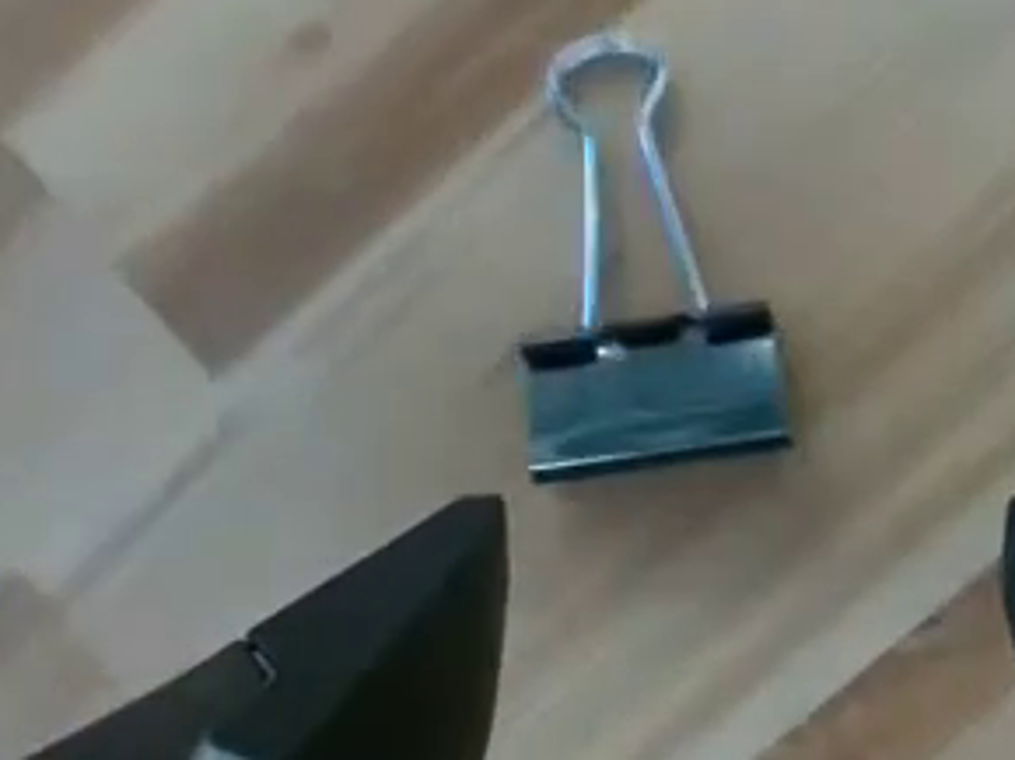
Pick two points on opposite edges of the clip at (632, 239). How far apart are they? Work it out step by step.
Actual span: about 6.0 cm
Endpoints: (603, 31), (664, 461)
Span in the image = sqrt((664 - 603)^2 + (461 - 31)^2) = 434 px
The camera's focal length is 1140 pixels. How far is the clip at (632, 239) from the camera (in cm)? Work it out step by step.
Depth = focal length * actual span / span in the image = 1140 * 6.0 / 434 = 15.8 cm
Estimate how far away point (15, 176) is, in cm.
16.1
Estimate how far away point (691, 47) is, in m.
0.158
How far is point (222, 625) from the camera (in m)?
0.166
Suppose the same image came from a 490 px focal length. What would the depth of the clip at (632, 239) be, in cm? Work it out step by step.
Depth = focal length * actual span / span in the image = 490 * 6.0 / 434 = 6.8 cm
